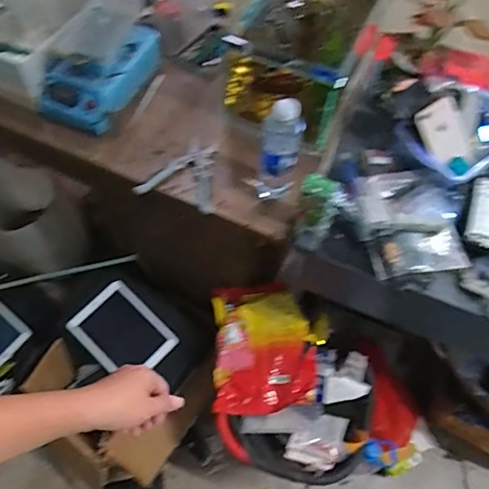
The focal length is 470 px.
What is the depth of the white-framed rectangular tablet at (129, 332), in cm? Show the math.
Opposite edges: (91, 300), (156, 366)
True size across the line of sight ≈ 23.7 cm
Apparent size = √((156 − 91)² + (366 − 300)²) = 93 px
Distance = focal length × true size / apparent size = 470 × 23.7 / 93 = 119.8 cm
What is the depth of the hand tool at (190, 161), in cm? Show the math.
Opposite edges: (132, 189), (211, 189)
True size across the line of sight ≈ 14.6 cm
Apparent size = 211 − 132 = 79 px
Distance = focal length × true size / apparent size = 470 × 14.6 / 79 = 86.9 cm
